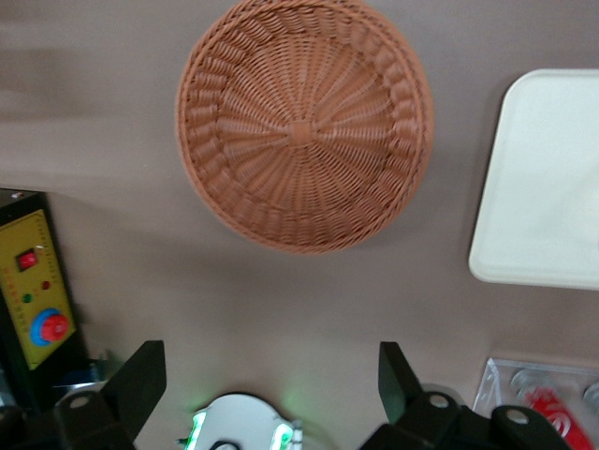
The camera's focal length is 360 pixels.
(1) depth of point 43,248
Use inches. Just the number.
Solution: 21.5
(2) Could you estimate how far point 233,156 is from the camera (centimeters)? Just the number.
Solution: 47.5
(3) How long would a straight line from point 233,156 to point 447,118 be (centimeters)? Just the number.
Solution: 26.9
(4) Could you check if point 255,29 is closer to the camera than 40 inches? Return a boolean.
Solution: true
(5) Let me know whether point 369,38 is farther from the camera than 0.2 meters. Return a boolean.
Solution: true
